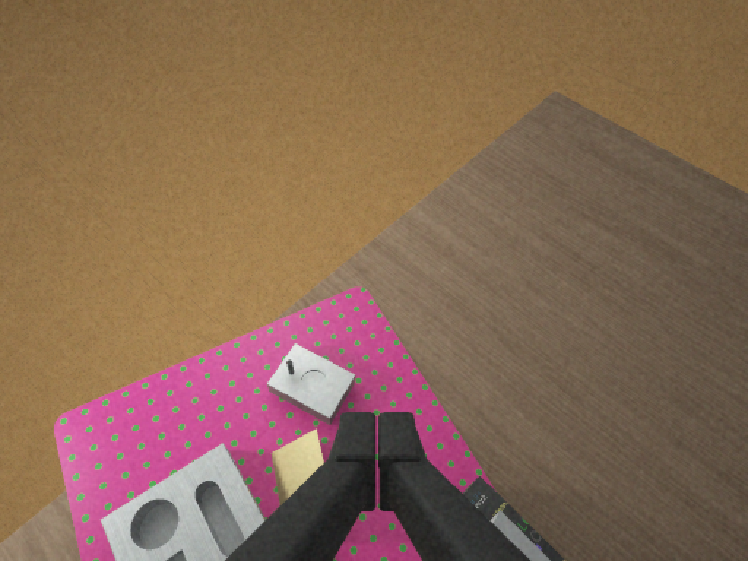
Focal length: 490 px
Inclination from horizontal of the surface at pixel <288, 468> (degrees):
40
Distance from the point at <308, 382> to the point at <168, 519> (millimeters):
178
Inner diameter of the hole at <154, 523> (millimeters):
40
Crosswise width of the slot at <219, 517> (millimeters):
22
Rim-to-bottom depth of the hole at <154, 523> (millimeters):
24
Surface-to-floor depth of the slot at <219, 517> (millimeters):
26
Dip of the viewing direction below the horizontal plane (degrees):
56
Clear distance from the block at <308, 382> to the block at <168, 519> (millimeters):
70
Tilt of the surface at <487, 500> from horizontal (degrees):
0
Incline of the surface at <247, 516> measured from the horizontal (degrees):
0
